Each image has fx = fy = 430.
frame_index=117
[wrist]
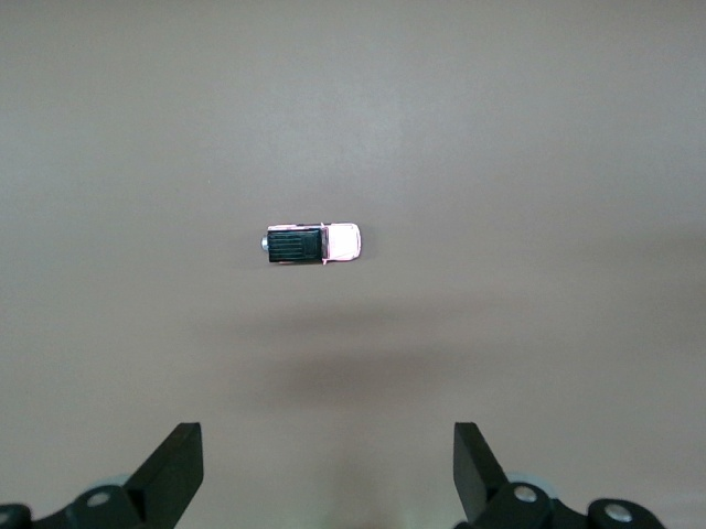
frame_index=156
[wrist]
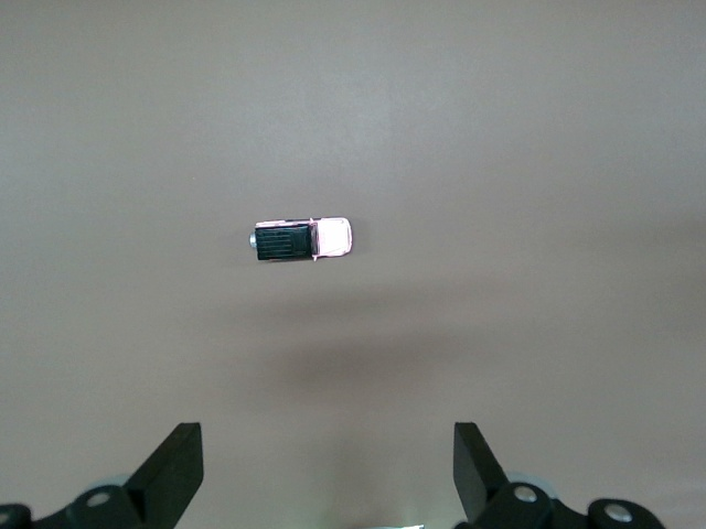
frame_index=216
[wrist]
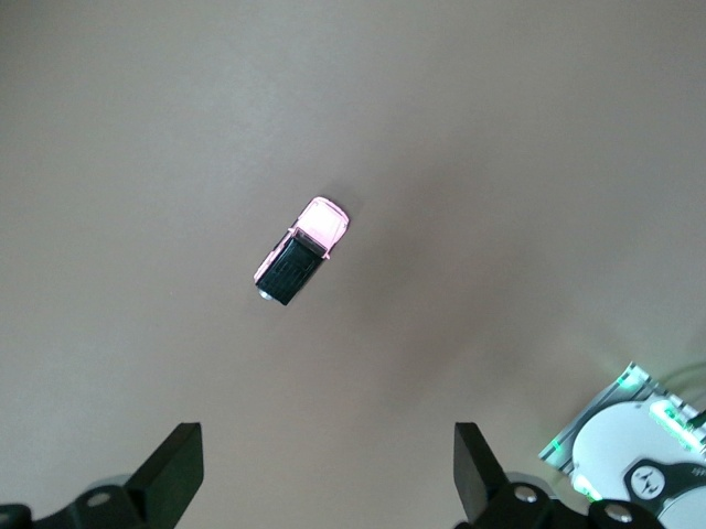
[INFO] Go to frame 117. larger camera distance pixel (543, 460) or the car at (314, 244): Pixel (543, 460).
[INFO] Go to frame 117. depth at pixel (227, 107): 22.6 inches.
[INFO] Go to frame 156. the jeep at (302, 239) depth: 21.7 inches.
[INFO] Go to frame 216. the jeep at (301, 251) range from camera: 18.5 inches.
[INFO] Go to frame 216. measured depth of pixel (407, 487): 24.8 inches.
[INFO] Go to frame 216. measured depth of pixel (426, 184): 19.7 inches.
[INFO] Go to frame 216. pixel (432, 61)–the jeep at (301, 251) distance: 9.9 inches.
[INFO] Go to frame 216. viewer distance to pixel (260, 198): 19.2 inches.
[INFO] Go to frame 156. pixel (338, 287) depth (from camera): 23.7 inches.
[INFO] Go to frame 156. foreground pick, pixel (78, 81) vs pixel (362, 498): Pixel (78, 81).
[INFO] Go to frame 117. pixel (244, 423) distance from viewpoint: 25.6 inches.
